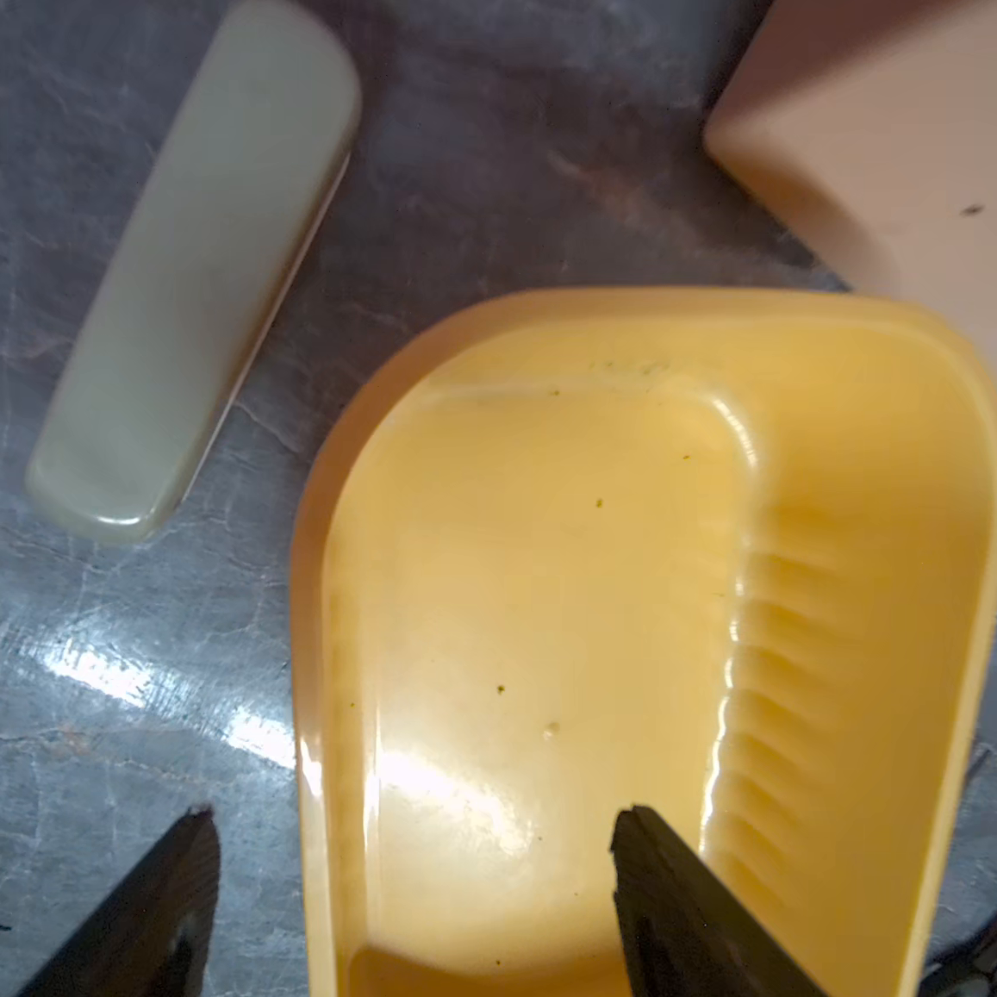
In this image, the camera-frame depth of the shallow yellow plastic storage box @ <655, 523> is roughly 18.8 centimetres.
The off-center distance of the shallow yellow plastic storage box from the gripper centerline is 7.7 centimetres to the right.
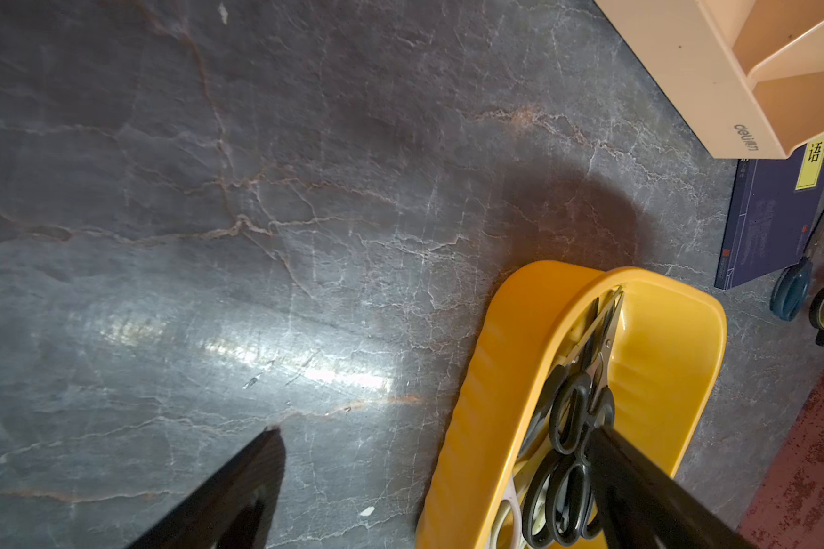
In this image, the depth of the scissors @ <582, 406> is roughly 21.5 centimetres.
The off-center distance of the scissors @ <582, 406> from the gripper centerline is 9.9 centimetres to the right.
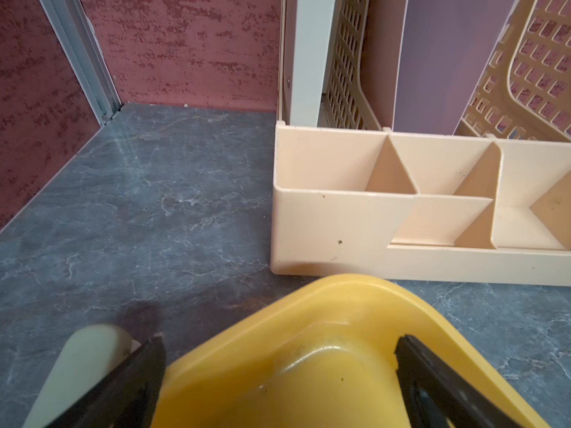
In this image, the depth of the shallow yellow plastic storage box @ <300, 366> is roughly 15.9 centimetres.
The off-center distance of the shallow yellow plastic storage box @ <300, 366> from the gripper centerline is 1.3 centimetres to the right.
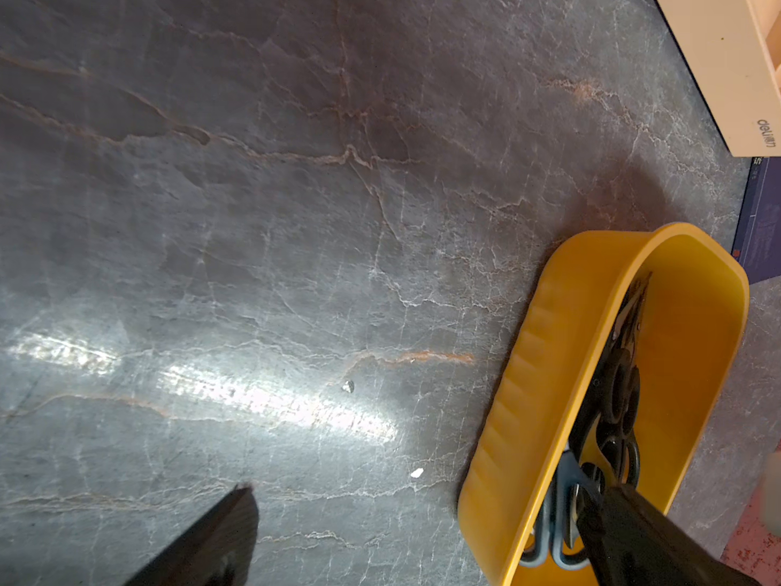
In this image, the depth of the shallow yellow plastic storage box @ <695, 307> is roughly 27.4 centimetres.
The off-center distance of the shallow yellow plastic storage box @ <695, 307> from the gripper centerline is 20.2 centimetres to the right.
